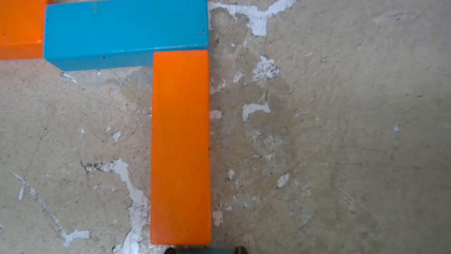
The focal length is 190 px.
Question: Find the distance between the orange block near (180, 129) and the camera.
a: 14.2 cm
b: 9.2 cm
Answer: b: 9.2 cm

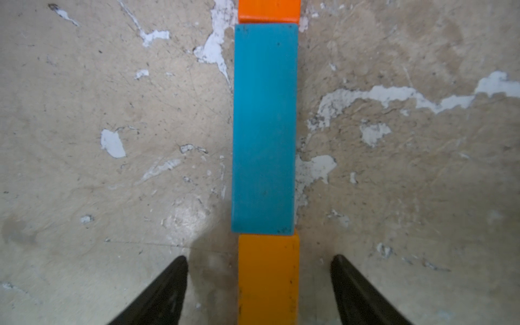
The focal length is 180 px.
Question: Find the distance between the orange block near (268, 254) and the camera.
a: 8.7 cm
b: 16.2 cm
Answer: a: 8.7 cm

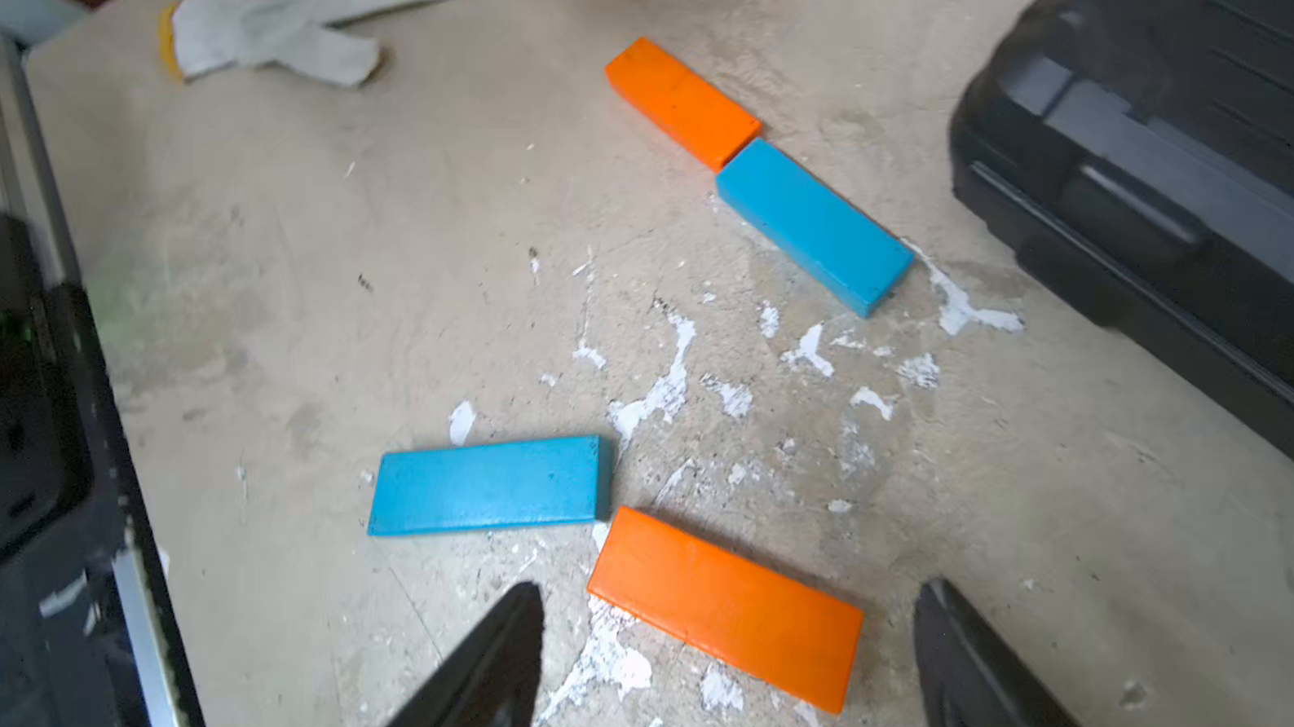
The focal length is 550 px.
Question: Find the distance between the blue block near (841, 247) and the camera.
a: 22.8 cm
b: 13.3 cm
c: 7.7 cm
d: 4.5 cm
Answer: a: 22.8 cm

